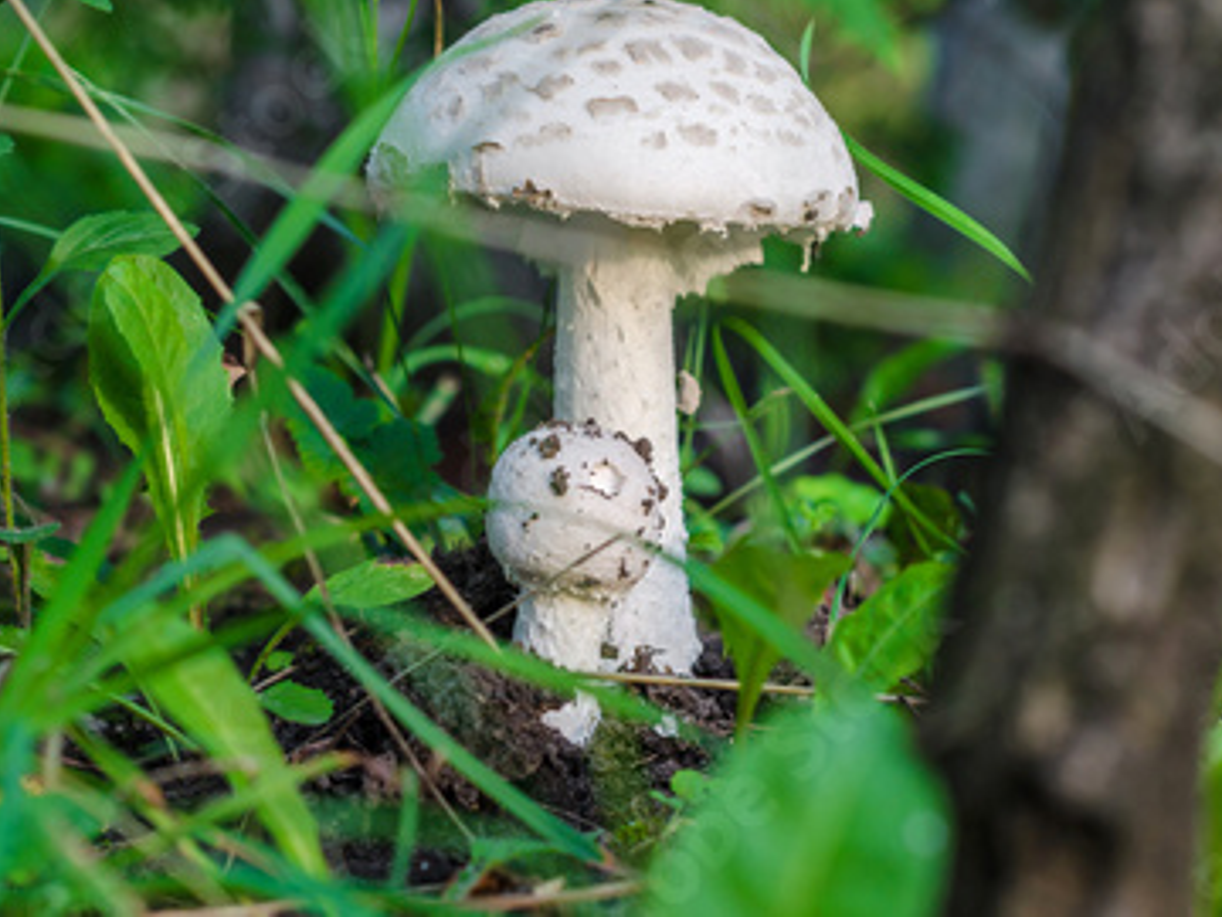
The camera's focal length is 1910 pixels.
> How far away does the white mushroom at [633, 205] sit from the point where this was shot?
35.2 centimeters
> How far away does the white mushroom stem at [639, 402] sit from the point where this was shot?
39.8 centimeters
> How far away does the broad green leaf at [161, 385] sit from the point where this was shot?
34.2 centimeters
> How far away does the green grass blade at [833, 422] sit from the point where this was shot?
35.6 centimeters
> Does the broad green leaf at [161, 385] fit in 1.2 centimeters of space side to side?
No
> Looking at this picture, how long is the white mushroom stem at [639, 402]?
9.0 centimeters
